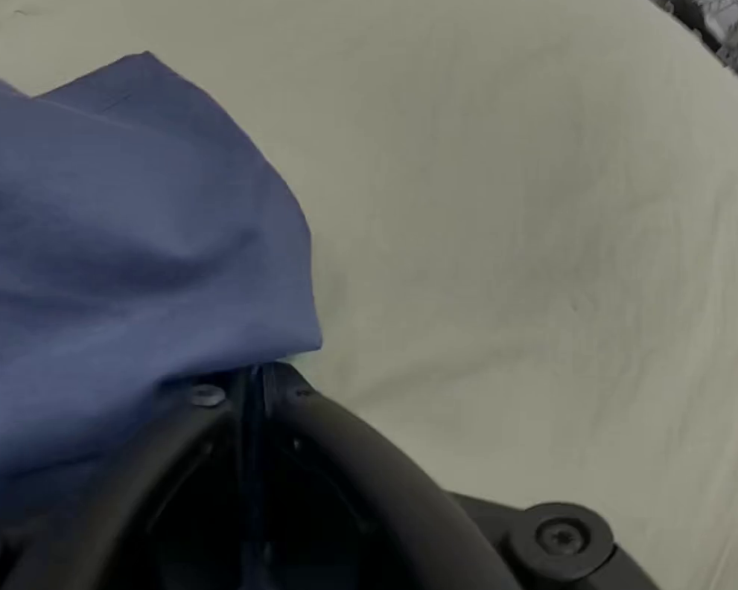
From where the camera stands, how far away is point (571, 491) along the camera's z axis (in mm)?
138

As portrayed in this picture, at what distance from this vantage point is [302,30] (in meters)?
0.171

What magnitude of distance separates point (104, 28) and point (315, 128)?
0.107 metres

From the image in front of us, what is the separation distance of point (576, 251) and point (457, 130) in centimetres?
7.6

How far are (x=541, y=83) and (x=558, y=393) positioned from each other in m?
0.178

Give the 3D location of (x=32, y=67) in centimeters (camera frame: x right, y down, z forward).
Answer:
(-13.3, -8.6, 11.2)

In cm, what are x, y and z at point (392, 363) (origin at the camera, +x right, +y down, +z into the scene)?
(0.8, 2.1, 13.0)

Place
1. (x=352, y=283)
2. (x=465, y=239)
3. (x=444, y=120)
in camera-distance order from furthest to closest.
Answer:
(x=444, y=120) > (x=465, y=239) > (x=352, y=283)

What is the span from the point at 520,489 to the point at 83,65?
22.3cm

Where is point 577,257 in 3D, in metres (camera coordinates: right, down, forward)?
(0.093, -0.012, 0.177)

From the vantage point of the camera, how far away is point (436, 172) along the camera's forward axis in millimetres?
164

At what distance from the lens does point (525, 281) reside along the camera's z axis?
160mm

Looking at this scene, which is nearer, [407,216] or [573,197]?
[407,216]

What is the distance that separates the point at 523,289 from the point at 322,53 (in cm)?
13.2

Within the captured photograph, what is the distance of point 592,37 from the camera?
29.8 cm

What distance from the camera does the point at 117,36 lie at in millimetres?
132

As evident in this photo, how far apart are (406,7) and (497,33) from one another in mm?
66

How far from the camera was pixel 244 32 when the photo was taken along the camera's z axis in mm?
157

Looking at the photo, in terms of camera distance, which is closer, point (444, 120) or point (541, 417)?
point (541, 417)

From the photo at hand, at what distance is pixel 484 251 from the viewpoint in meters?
0.158

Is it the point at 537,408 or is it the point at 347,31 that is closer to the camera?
the point at 537,408

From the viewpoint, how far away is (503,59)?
220 millimetres

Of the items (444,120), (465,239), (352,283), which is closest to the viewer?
(352,283)
